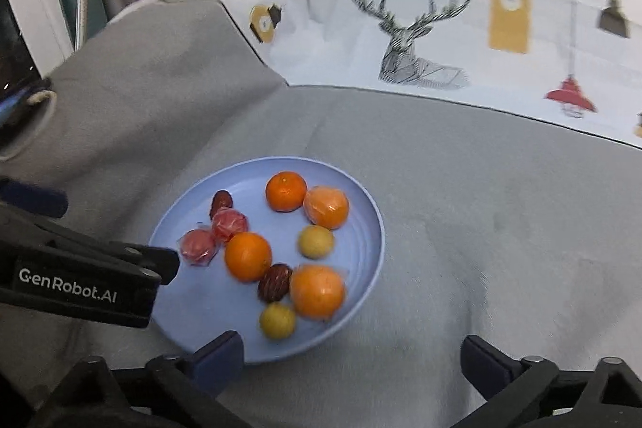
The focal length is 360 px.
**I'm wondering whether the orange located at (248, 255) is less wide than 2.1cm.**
Nope.

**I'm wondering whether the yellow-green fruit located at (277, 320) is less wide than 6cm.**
Yep.

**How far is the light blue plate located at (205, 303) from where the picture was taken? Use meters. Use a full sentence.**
The camera sees the light blue plate located at (205, 303) at a depth of 0.263m.

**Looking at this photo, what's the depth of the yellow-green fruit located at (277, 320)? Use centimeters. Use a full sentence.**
In this image, the depth of the yellow-green fruit located at (277, 320) is roughly 23.5cm.

